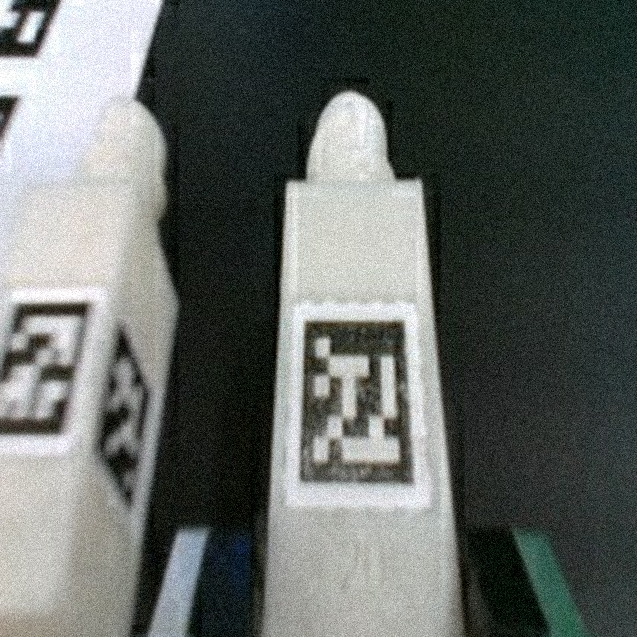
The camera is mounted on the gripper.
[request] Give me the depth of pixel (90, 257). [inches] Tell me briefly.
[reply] The z-distance from the camera to pixel (90, 257) is 4.5 inches.
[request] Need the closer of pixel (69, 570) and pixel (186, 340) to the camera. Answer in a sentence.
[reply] Between pixel (69, 570) and pixel (186, 340), the one more in the foreground is pixel (69, 570).
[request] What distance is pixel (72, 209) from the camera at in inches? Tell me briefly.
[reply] Pixel (72, 209) appears at a camera distance of 4.7 inches.
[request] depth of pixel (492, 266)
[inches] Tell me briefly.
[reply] Looking through the camera, pixel (492, 266) is about 5.5 inches away.
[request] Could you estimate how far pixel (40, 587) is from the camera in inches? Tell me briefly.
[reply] The camera depth at pixel (40, 587) is 3.5 inches.
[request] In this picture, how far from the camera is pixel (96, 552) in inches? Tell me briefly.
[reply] Measured from the camera, pixel (96, 552) is 4.0 inches away.
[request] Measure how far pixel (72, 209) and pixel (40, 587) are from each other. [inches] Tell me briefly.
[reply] Between pixel (72, 209) and pixel (40, 587), the distance is 2.2 inches.
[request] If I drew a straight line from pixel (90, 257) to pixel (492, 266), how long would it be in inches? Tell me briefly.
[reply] The straight-line distance between pixel (90, 257) and pixel (492, 266) is 4.4 inches.
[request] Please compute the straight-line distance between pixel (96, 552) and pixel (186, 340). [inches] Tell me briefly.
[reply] The estimated distance from pixel (186, 340) to pixel (96, 552) is 1.8 inches.
